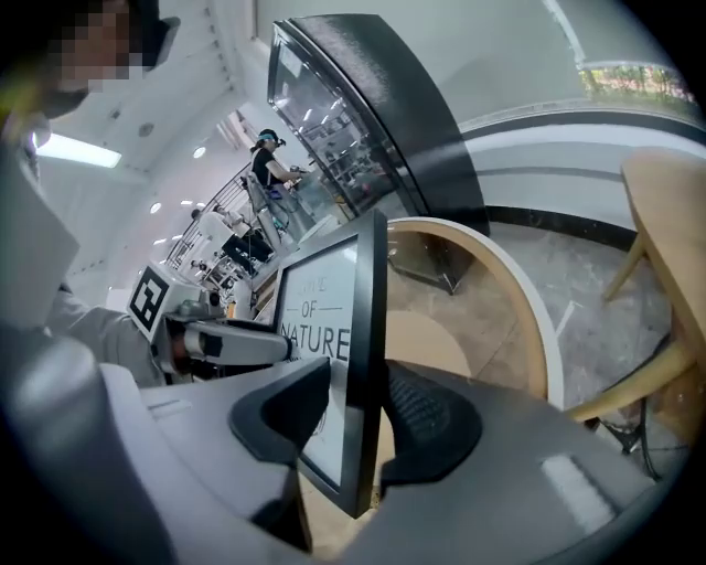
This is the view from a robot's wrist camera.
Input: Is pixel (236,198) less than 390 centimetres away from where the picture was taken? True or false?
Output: False
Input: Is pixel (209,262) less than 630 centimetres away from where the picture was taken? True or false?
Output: True
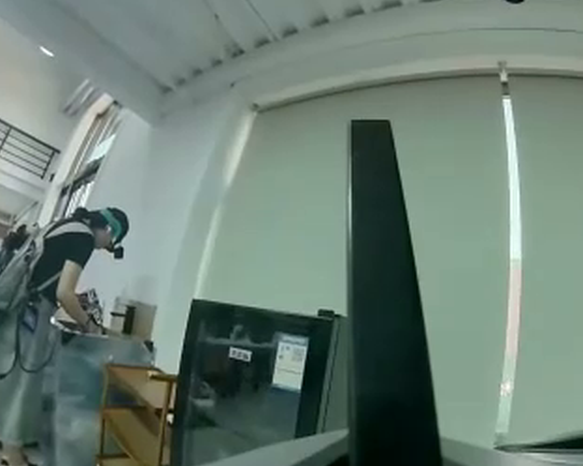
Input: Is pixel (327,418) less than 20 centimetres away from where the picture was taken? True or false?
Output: False
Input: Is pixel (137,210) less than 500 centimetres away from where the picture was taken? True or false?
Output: True
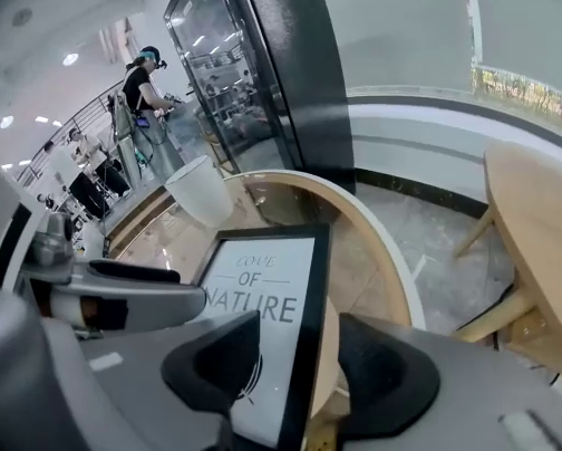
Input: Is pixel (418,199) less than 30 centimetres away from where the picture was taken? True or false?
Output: False
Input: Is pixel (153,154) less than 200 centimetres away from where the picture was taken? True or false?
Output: True
